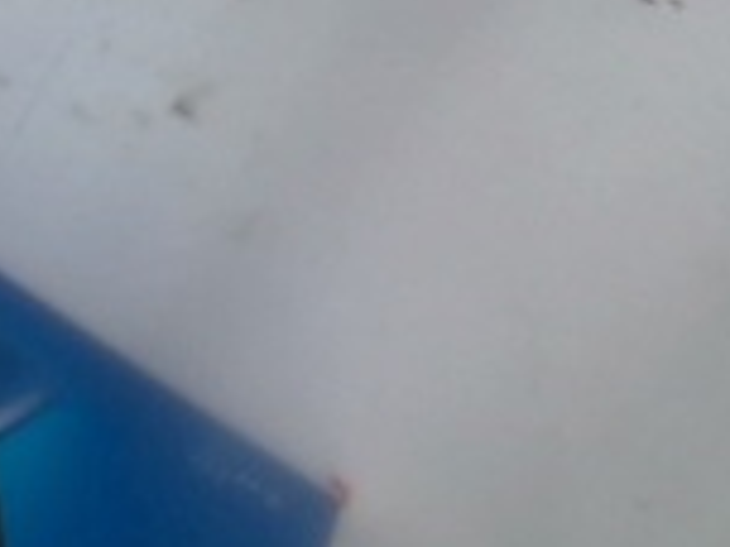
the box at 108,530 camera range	26 centimeters.
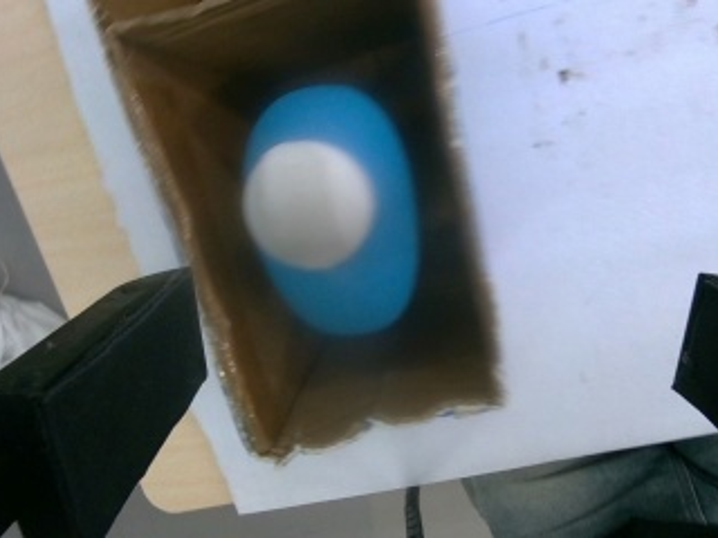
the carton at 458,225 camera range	31 centimeters.
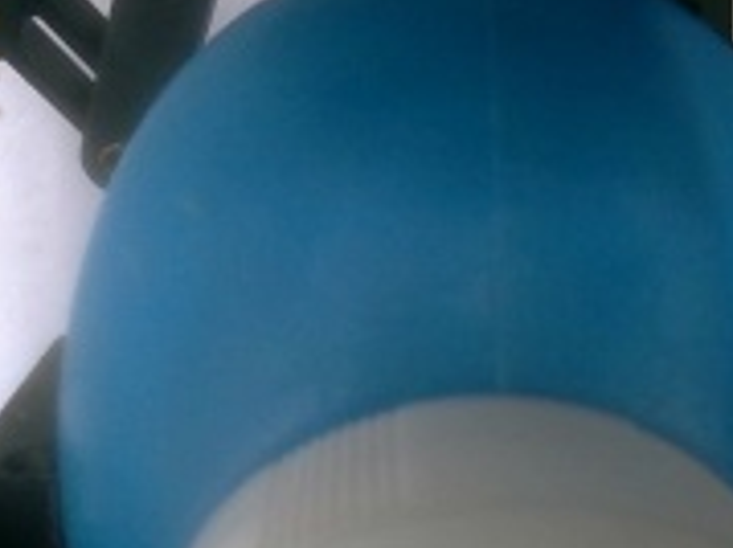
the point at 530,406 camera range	7 centimeters.
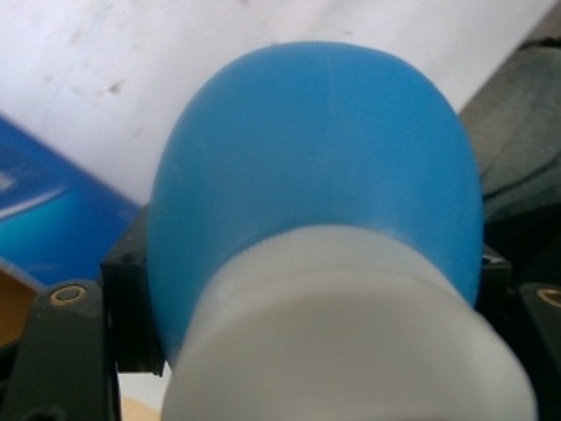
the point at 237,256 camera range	7 centimeters.
